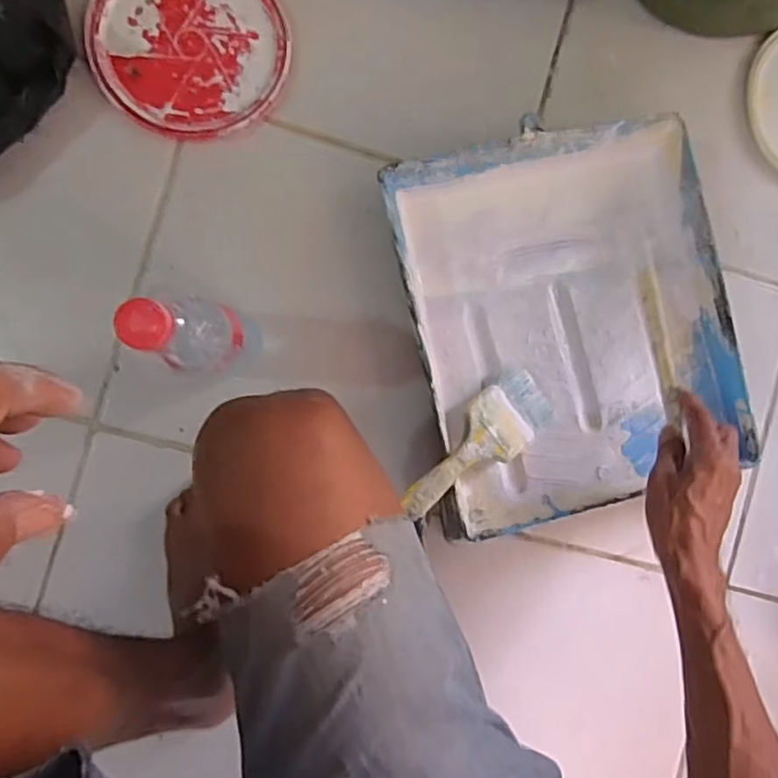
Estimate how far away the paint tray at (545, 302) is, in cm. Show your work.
Edge pixels: (523, 130), (607, 506)
True span: about 36.2 cm
Span in the image = sqrt((607 - 523)^2 + (506 - 130)^2) = 385 px
Focal length: about 660 px
Distance = focal length * true span / span in the image = 660 * 36.2 / 385 = 62.1 cm
